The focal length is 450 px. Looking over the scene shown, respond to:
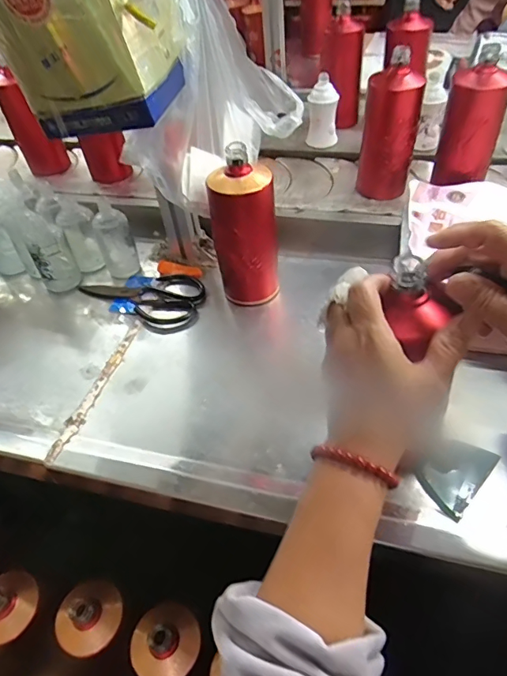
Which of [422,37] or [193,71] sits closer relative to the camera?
[193,71]

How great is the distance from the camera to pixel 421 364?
0.310 meters

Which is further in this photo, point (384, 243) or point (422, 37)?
point (422, 37)

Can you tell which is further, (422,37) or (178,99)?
(422,37)

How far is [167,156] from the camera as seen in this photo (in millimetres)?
564

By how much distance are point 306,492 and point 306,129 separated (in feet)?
2.610

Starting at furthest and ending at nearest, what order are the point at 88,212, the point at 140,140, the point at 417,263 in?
the point at 88,212 > the point at 140,140 > the point at 417,263

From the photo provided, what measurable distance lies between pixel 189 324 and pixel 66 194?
436mm

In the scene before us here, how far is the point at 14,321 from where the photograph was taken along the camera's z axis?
68.5 centimetres

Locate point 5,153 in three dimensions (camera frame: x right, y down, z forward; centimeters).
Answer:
(-55.2, -41.1, 101.1)

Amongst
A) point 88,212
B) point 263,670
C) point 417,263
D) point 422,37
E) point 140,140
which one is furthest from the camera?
point 422,37

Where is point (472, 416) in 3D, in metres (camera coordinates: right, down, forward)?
(0.267, 0.096, 0.552)

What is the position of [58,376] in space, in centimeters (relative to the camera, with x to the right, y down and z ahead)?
(-25.1, 4.9, 58.4)

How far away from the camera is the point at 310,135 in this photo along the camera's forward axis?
91.1 cm

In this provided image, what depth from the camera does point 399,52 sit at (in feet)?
2.182

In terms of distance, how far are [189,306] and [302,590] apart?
0.435 m

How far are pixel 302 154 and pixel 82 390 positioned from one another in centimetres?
62.7

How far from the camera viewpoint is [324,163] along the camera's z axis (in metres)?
0.874

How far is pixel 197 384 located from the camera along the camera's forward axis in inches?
21.97

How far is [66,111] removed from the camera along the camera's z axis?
44.9 cm

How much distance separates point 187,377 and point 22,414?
19.9 centimetres

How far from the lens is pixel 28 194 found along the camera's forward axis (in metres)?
0.775

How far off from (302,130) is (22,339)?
649mm
